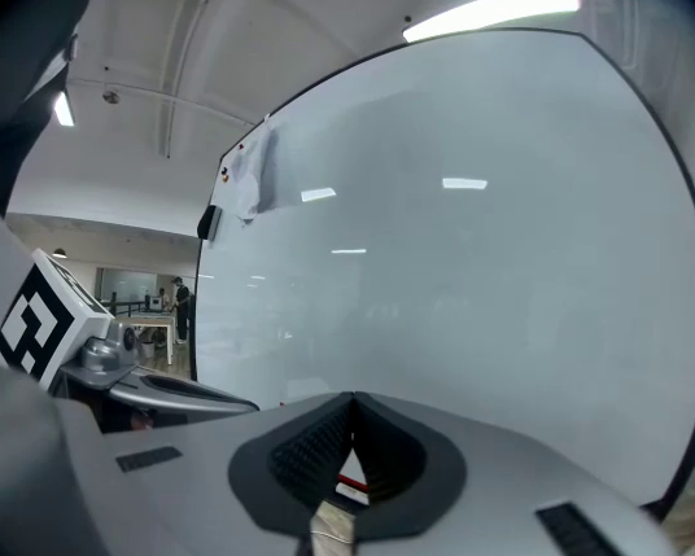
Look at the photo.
Which is farther away in this picture, the surface at column 529, row 312 or the surface at column 253, row 235?

The surface at column 253, row 235

what's the real distance the surface at column 266, row 395 to the surface at column 253, row 235
Measure in centimetres.

Around 35.4 cm

How far does the camera sit from the surface at column 342, row 274? Measure in centimetres.

Around 28.5 cm

